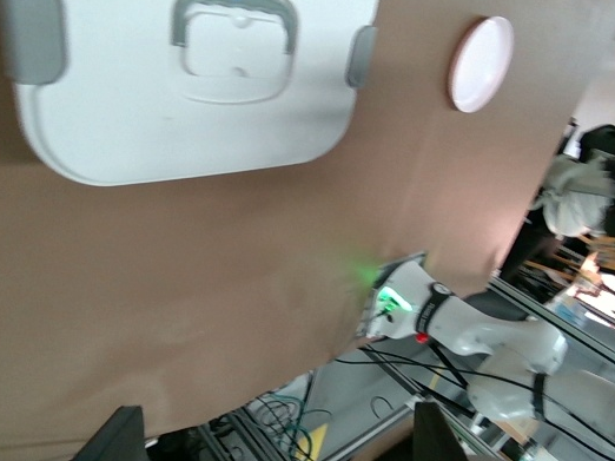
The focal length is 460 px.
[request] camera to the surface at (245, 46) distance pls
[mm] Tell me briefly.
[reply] I'd say 419 mm.
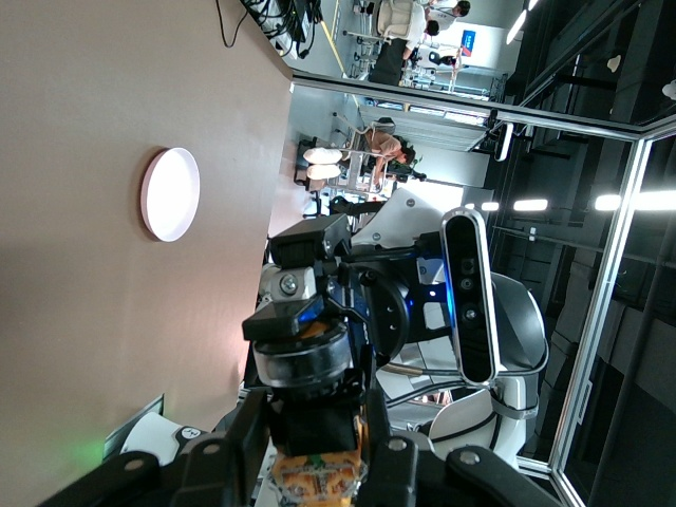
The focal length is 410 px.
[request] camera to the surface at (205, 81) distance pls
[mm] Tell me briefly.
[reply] I'd say 872 mm.
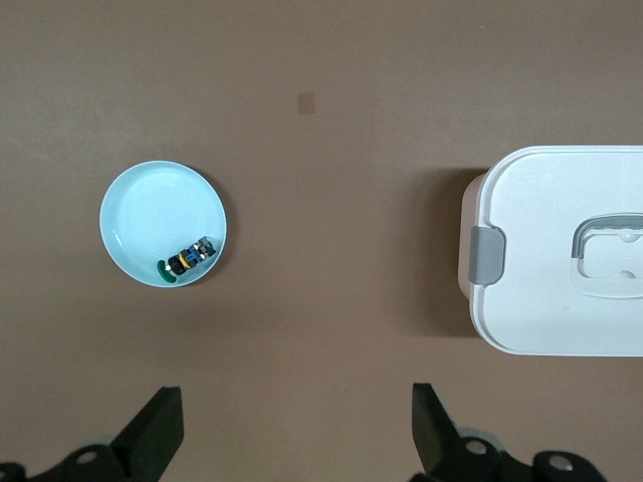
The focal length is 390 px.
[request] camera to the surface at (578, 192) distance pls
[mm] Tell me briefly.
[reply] I'd say 422 mm.
